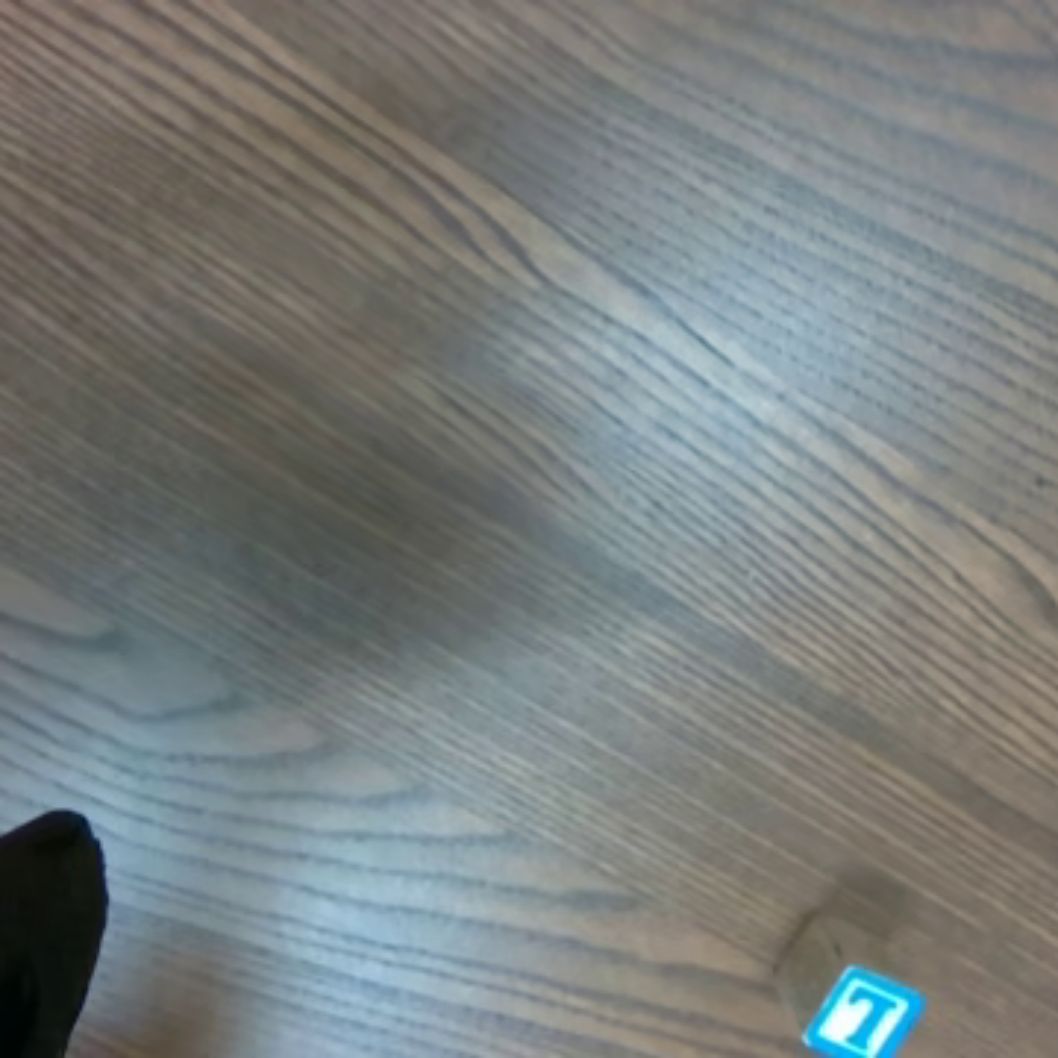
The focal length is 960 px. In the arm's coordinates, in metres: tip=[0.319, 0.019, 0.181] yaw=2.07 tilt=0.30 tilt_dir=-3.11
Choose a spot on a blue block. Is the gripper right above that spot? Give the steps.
Blue block: pixel (862, 1012)
Spot straight below the gripper: (497, 526)
Error right in the image ≈ 0.111 m
Error up in the image ≈ -0.149 m
Image right, in the arm's axes = (cos(yaw), sin(yaw)) = (cos(2.07), sin(2.07)) = (-0.479, 0.878)
Image up, in the arm's axes = (-sin(yaw), cos(yaw)) = (-0.878, -0.479)
Move = error right × image right + error up × image up = 0.111 × (-0.479, 0.878) + (-0.149) × (-0.878, -0.479) = (0.078, 0.169) m
Target = tip + move = (0.319, 0.019) + (0.078, 0.169) = (0.397, 0.188) m
Distance to move = √(0.078² + 0.169²) = 0.186 m
Lined up (within 0.02 m)? 0.186 ≥ 0.02, so no
